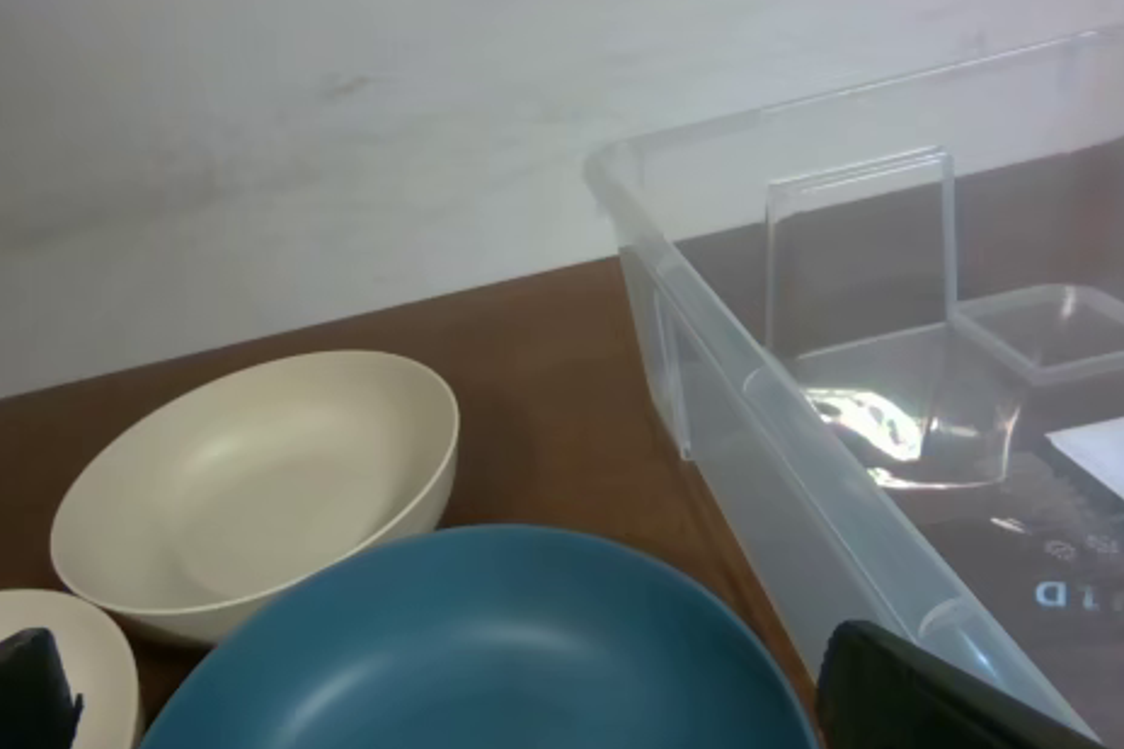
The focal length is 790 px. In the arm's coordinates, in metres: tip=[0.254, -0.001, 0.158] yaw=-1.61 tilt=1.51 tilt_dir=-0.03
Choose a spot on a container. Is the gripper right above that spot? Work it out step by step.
Container: pixel (921, 243)
Where the gripper would land: below the picture
Gap right in the picture: about 0.229 m
Gap up in the picture: about 0.331 m
Picture right, in the arm's axes = (cos(yaw), sin(yaw)) = (cos(-1.61), sin(-1.61)) = (-0.039, -0.999)
Picture up, in the arm's axes = (-sin(yaw), cos(yaw)) = (0.999, -0.039)
Move = gap right * picture right + gap up * picture up = 0.229 * (-0.039, -0.999) + 0.331 * (0.999, -0.039) = (0.322, -0.242) m
Target = tip + move = (0.254, -0.001) + (0.322, -0.242) = (0.576, -0.243) m
Length of the move = sqrt(0.322^2 + (-0.242)^2) = 0.403 m
Lined up (within 0.02 m)? 0.403 >= 0.02, so no
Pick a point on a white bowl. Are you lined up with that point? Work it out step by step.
White bowl: pixel (287, 469)
Where the gripper would land: below the picture
Gap right in the picture: about -0.133 m
Gap up in the picture: about 0.303 m
Picture right, in the arm's axes = (cos(yaw), sin(yaw)) = (cos(-1.61), sin(-1.61)) = (-0.039, -0.999)
Picture up, in the arm's axes = (-sin(yaw), cos(yaw)) = (0.999, -0.039)
Move = gap right * picture right + gap up * picture up = -0.133 * (-0.039, -0.999) + 0.303 * (0.999, -0.039) = (0.308, 0.121) m
Target = tip + move = (0.254, -0.001) + (0.308, 0.121) = (0.562, 0.120) m
Length of the move = sqrt(0.308^2 + 0.121^2) = 0.331 m
Lined up (within 0.02 m)? 0.331 >= 0.02, so no
